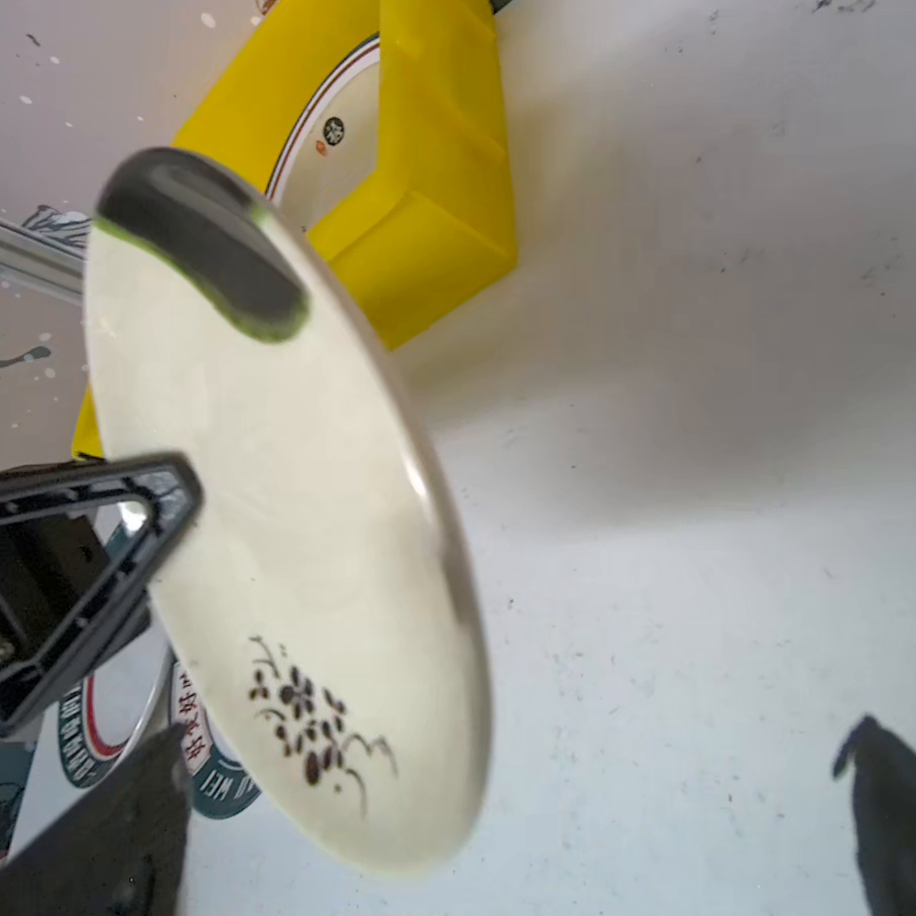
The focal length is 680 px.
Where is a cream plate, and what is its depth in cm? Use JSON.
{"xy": [314, 585], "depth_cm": 16.1}
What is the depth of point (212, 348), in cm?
16.5
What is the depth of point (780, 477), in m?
0.236
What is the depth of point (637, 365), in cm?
29.1
